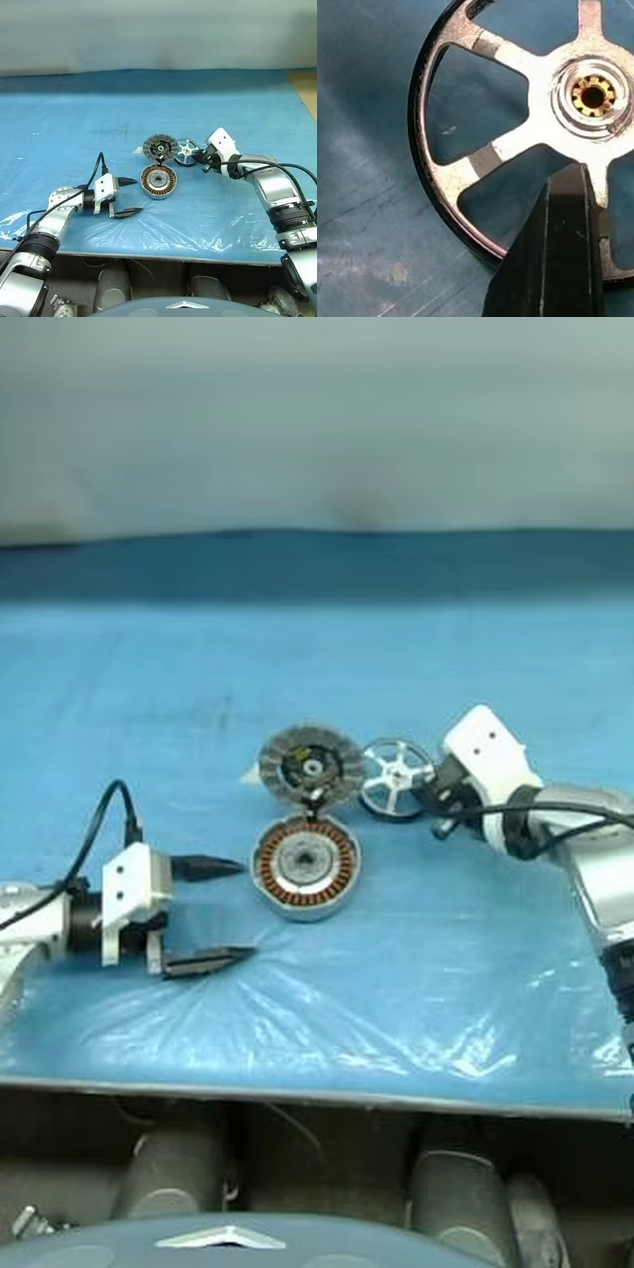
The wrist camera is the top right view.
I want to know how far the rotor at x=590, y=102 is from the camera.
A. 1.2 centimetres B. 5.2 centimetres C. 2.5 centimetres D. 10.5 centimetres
D
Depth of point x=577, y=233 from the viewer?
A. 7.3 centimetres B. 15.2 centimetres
A
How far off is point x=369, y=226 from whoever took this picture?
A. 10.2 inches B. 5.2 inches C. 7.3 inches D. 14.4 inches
B
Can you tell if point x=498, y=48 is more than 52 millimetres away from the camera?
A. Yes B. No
A
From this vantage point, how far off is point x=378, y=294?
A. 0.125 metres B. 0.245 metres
A
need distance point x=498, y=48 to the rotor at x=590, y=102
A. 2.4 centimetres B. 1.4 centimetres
A
